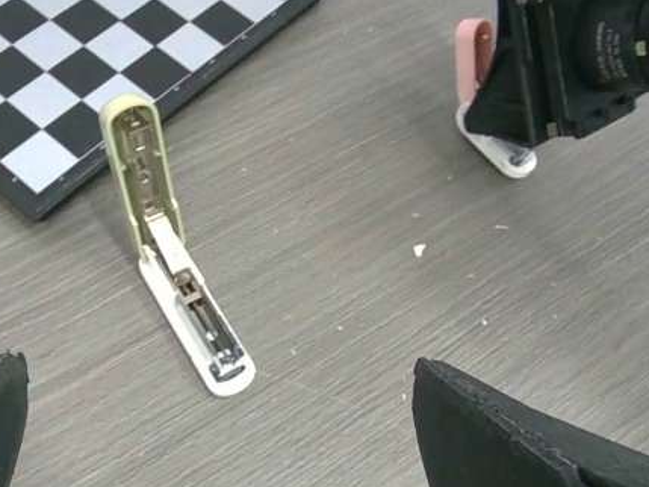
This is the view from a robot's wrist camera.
From where the camera is, is pixel (108, 124) the more distant one compared to pixel (176, 353)?
A. Yes
B. No
B.
From where the camera is, is pixel (26, 185) the more distant one compared to pixel (444, 97)?
A. No
B. Yes
A.
From where the camera is, is pixel (574, 9) the more distant one compared to pixel (433, 286)?
A. No
B. Yes
A.
What is the true 3D distance from pixel (176, 353) to pixel (377, 118)?
A. 20.0 in
B. 4.3 in
C. 9.3 in
C.
Pixel (377, 118) — depth?
A. 32.5 in
B. 19.8 in
C. 12.0 in
D. 53.3 in
B.
